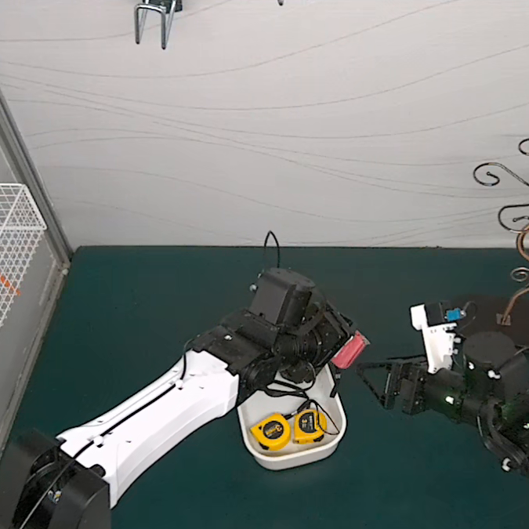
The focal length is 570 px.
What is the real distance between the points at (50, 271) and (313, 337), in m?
0.747
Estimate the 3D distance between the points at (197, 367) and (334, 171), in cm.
66.3
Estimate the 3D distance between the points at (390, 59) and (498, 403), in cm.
59.6
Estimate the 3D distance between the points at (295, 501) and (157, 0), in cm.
75.9
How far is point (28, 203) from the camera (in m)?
0.783
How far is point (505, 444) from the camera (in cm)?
64.5
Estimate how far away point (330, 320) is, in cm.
76.1
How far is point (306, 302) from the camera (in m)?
0.681
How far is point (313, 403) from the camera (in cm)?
96.5
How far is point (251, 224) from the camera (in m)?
1.170
